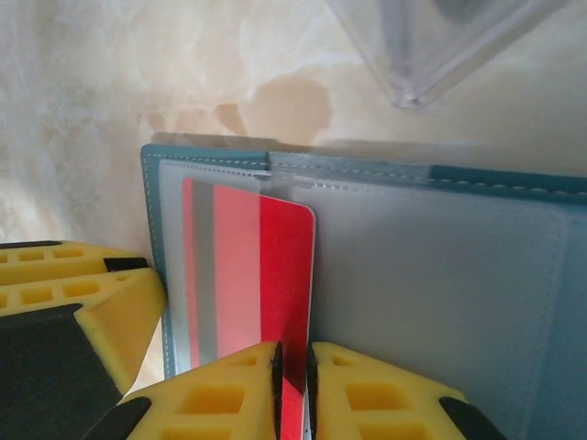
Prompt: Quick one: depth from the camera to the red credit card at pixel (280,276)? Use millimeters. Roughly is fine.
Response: 97 millimetres.

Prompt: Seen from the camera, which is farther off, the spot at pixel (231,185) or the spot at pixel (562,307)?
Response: The spot at pixel (231,185).

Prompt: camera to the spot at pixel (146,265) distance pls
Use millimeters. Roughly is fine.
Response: 149 millimetres.

